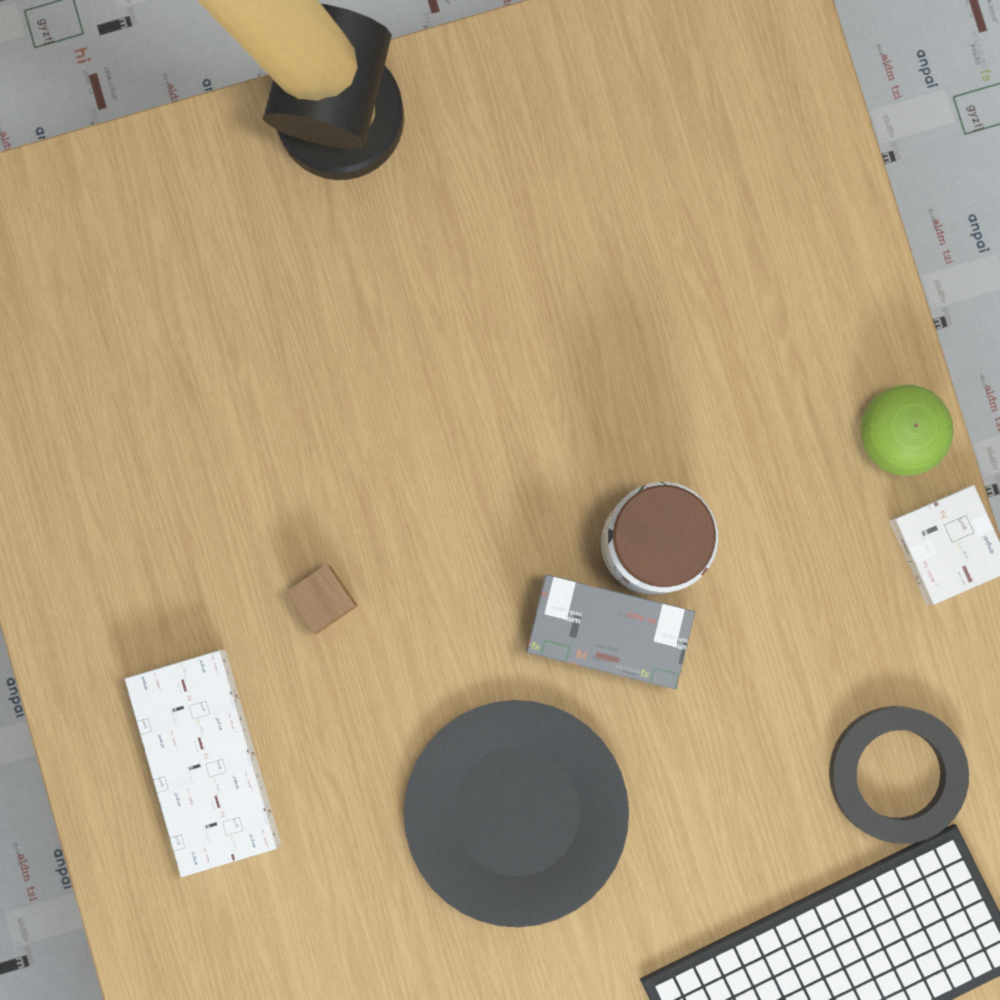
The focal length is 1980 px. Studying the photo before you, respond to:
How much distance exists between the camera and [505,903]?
168.9cm

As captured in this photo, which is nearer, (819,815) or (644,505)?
(644,505)

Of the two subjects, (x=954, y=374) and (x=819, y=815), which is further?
(x=954, y=374)

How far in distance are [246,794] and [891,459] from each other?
612mm

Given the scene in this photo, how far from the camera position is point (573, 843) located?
1.700 metres

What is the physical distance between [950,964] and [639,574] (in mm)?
442

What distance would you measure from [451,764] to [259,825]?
0.559 ft

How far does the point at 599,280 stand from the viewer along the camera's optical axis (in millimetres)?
1737

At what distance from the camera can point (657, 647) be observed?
1.644m

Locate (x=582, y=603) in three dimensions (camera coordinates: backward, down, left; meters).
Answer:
(-1.647, 0.086, -0.069)

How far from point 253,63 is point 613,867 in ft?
4.697

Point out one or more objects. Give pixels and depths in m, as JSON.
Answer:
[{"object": "plate", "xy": [516, 813], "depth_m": 1.702}]

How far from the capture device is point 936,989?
1.679 m

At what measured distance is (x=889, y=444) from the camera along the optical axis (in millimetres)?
1661

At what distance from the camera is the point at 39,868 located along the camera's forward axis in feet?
8.639

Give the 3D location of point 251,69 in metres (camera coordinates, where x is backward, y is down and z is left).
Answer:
(-2.704, -0.587, 0.339)

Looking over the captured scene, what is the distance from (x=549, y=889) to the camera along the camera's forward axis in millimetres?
1691

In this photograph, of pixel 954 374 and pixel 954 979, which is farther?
pixel 954 374
